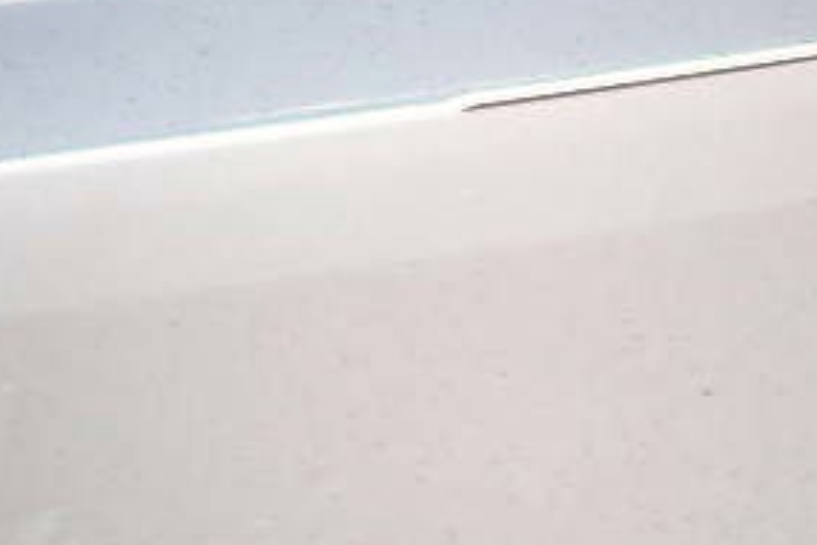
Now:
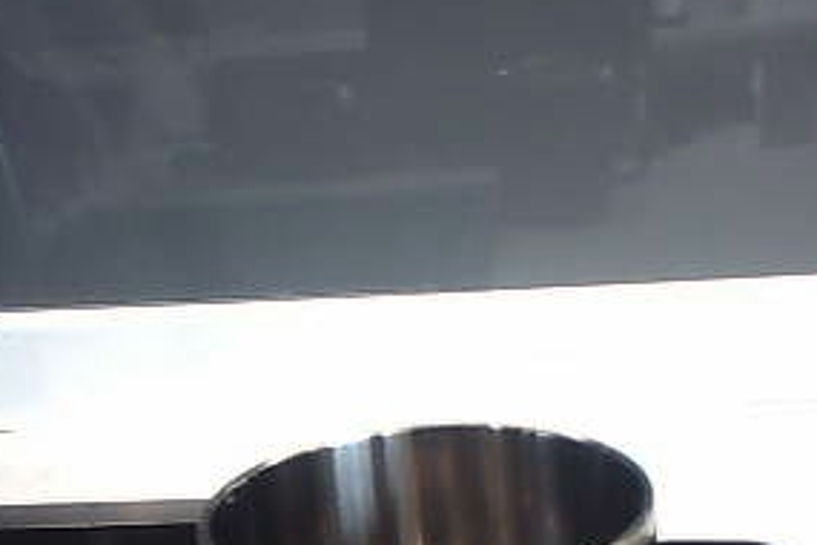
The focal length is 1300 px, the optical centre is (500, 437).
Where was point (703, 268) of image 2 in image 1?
out of view
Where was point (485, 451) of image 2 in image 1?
out of view
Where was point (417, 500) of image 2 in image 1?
out of view
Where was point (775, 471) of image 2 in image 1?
[508, 218]
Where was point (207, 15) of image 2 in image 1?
out of view
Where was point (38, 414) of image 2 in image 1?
out of view
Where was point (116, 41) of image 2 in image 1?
out of view
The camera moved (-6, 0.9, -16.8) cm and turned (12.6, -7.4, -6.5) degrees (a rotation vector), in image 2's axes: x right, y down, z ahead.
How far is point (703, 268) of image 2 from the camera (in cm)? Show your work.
In image 1: out of view, so can't triangulate
Estimated depth ≈ 61.3 cm
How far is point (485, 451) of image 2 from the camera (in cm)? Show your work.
In image 1: out of view, so can't triangulate
Estimated depth ≈ 26.9 cm
